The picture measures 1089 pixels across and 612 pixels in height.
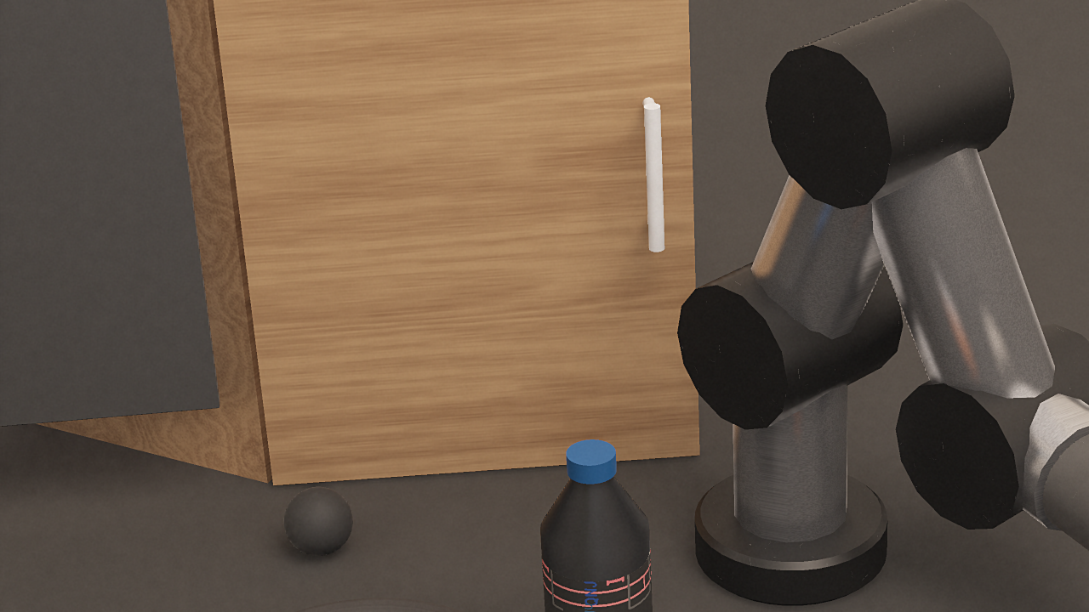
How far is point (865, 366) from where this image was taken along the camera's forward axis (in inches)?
61.05

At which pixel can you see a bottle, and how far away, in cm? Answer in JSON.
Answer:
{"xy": [595, 540], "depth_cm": 143.3}

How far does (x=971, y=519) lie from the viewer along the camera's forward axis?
1505 mm

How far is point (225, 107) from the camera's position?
1624mm

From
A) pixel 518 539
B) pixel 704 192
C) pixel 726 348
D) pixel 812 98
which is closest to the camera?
pixel 812 98

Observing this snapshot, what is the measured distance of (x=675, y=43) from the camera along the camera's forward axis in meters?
1.605

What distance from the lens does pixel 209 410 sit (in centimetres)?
175.4

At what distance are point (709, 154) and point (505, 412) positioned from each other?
58.0 centimetres

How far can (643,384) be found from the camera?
1727mm

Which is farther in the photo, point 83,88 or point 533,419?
point 533,419

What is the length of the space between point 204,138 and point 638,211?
30.4 centimetres

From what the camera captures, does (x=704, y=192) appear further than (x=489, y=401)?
Yes

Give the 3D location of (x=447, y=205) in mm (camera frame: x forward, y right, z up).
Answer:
(1652, -67, 70)

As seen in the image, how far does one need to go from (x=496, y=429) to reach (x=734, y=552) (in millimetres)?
233

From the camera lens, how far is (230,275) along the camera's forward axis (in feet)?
5.525

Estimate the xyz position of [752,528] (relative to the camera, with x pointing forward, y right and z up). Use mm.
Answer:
(1602, 140, -149)

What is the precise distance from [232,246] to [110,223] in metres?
0.091

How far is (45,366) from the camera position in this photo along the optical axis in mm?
1673
